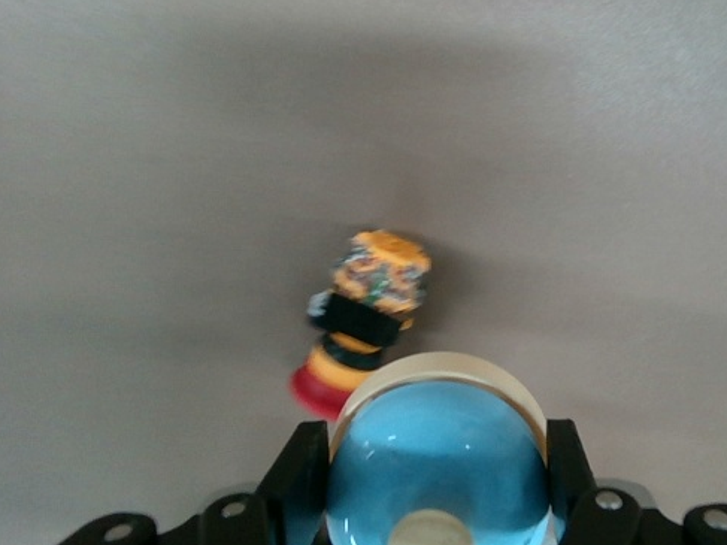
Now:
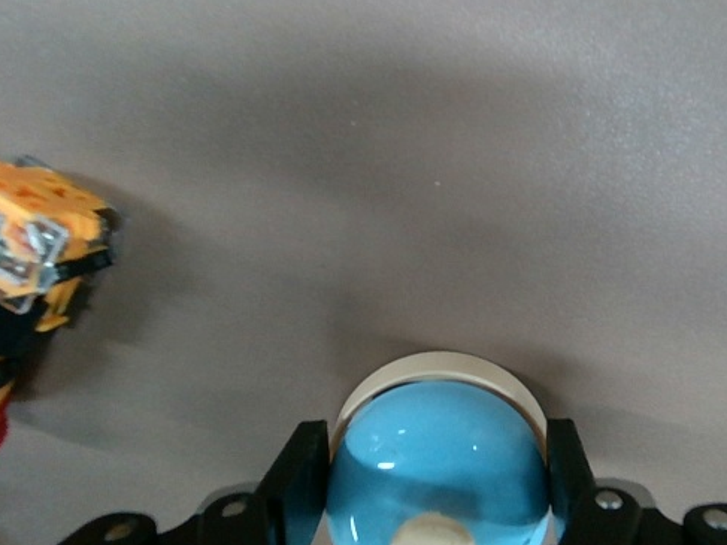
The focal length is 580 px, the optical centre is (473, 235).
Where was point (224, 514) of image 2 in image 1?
on the gripper
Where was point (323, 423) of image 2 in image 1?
on the gripper
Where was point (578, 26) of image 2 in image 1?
[708, 98]
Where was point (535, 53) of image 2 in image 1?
[682, 118]
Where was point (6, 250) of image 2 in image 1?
[390, 285]
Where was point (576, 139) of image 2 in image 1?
[713, 168]
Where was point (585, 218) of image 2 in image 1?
[722, 217]
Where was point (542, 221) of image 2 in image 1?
[694, 222]
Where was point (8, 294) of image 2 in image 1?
[393, 311]
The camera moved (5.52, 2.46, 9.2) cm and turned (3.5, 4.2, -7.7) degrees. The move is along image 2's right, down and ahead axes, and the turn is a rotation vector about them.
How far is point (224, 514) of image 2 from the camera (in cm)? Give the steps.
Match in image 1: it moves with the camera, so can't triangulate
Depth ~ 11.0 cm
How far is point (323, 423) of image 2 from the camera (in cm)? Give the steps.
Match in image 1: it moves with the camera, so can't triangulate
Depth ~ 15.6 cm
